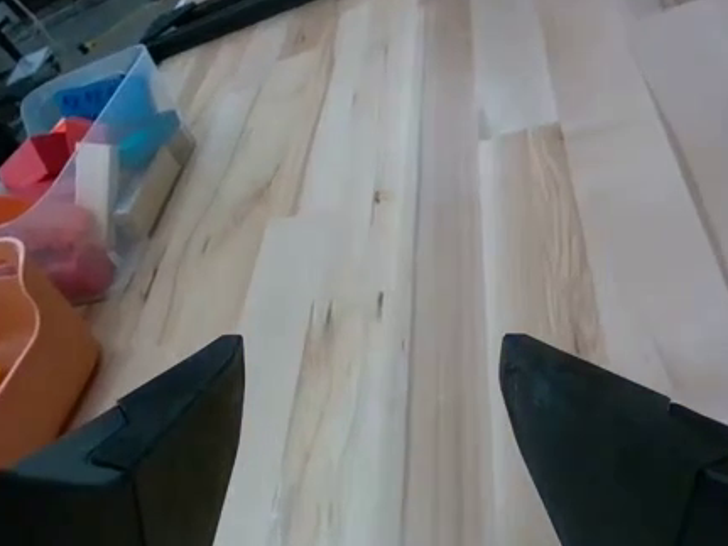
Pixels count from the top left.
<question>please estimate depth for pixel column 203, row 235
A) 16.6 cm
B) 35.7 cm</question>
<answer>B)</answer>
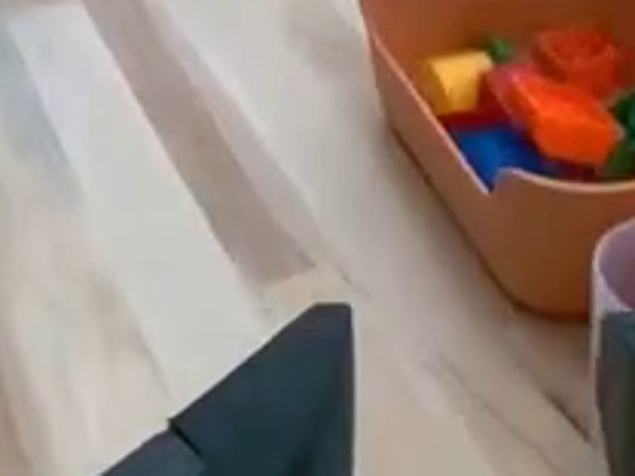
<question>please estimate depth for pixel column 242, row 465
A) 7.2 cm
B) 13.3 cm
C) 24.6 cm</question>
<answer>A)</answer>
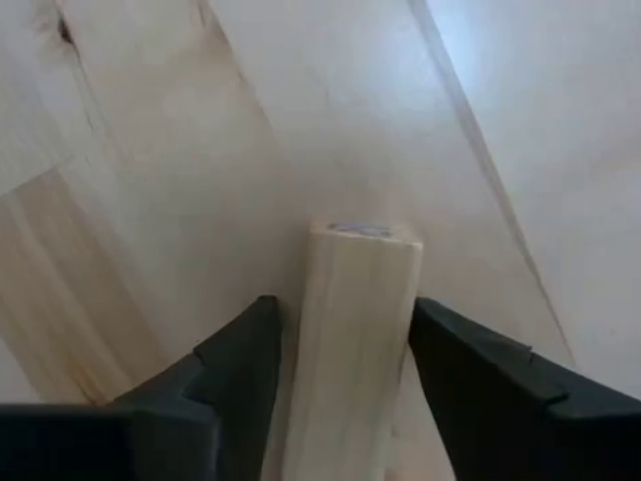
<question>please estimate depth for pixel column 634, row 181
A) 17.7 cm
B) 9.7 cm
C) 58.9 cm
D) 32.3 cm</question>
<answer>B)</answer>
